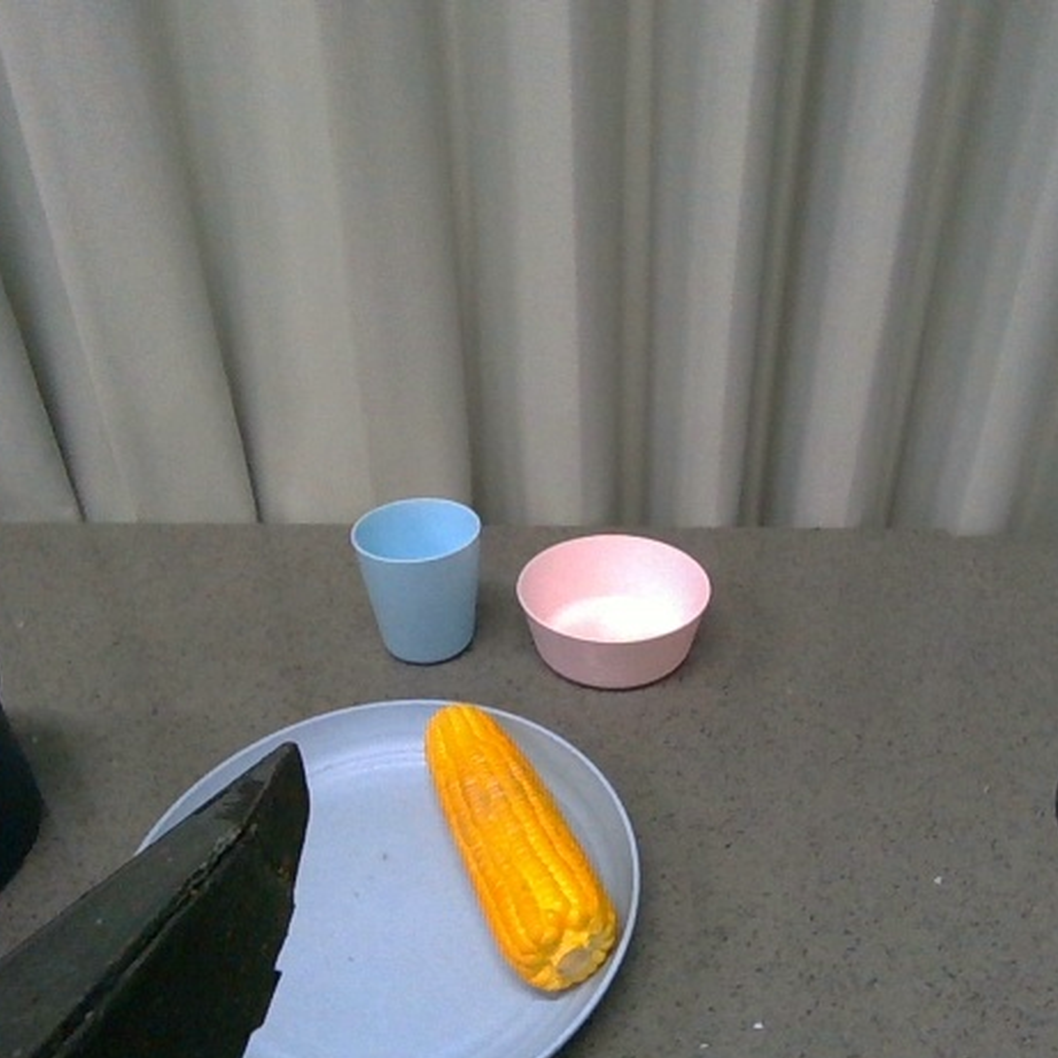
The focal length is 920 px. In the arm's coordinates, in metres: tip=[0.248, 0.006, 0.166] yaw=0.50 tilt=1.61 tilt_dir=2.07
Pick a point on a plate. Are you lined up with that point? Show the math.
Plate: at (398, 1004)
Spot straight below the gripper: below the image
Error right in the image ≈ -0.091 m
Error up in the image ≈ 0.165 m
Image right, in the arm's axes = (cos(yaw), sin(yaw)) = (cos(0.50), sin(0.50)) = (0.878, 0.479)
Image up, in the arm's axes = (-sin(yaw), cos(yaw)) = (-0.479, 0.878)
Move = error right · image right + error up · image up = -0.091 · (0.878, 0.479) + 0.165 · (-0.479, 0.878) = (-0.159, 0.101) m
New position = tip + move = (0.248, 0.006) + (-0.159, 0.101) = (0.089, 0.107) m
Distance to move = √((-0.159)² + 0.101²) = 0.188 m
Lined up (within 0.02 m)? 0.188 ≥ 0.02, so no
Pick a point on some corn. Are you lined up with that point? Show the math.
Corn: at (547, 905)
Spot straight below the gripper: below the image
Error right in the image ≈ -0.029 m
Error up in the image ≈ 0.176 m
Image right, in the arm's axes = (cos(yaw), sin(yaw)) = (cos(0.50), sin(0.50)) = (0.878, 0.479)
Image up, in the arm's axes = (-sin(yaw), cos(yaw)) = (-0.479, 0.878)
Move = error right · image right + error up · image up = -0.029 · (0.878, 0.479) + 0.176 · (-0.479, 0.878) = (-0.110, 0.141) m
New position = tip + move = (0.248, 0.006) + (-0.110, 0.141) = (0.138, 0.147) m
Distance to move = √((-0.110)² + 0.141²) = 0.179 m
Lined up (within 0.02 m)? 0.179 ≥ 0.02, so no
